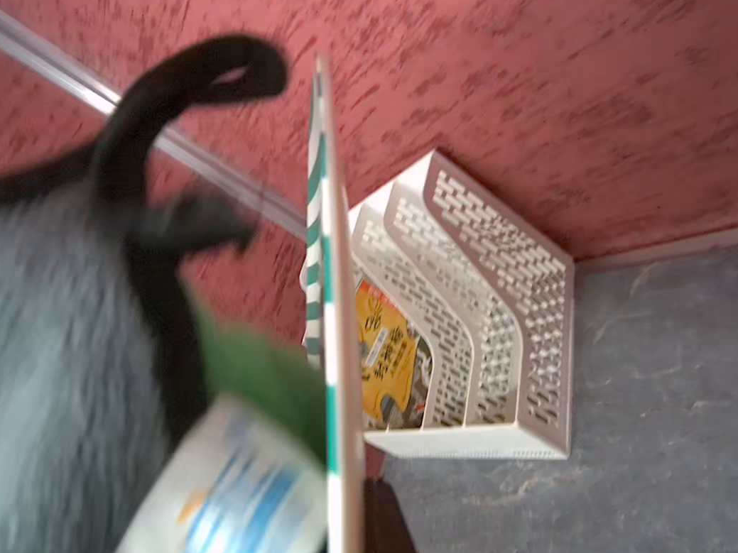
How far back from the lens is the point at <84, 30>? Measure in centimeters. 64.0 centimeters
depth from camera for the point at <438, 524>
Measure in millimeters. 702 millimeters
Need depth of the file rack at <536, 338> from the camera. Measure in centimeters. 61.6 centimeters
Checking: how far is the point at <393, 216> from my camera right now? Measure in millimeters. 638 millimeters
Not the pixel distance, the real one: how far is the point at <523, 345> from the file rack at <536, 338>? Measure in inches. 1.3 inches
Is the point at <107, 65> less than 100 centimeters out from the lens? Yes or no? Yes
